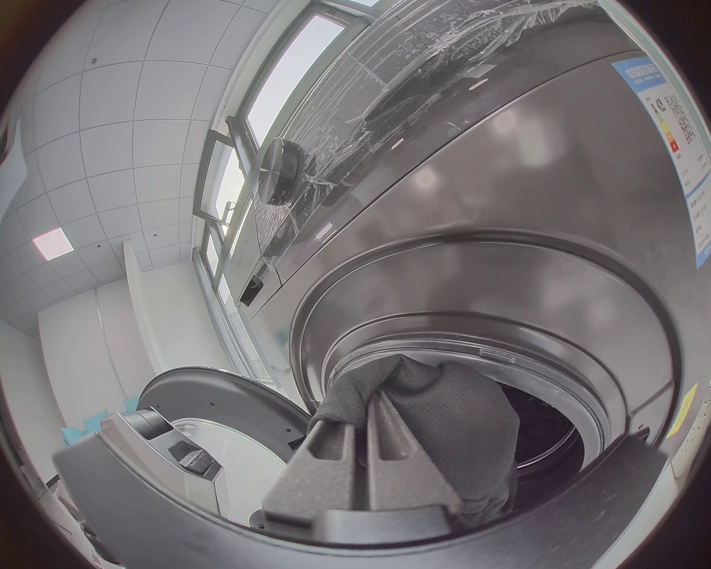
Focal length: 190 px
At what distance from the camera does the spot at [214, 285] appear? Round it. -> 284 cm
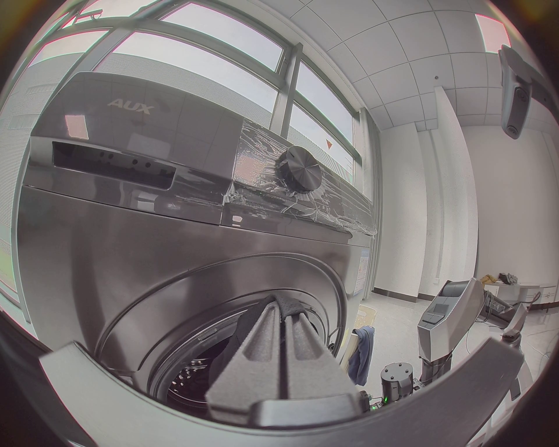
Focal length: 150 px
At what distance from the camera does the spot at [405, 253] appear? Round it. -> 169 cm
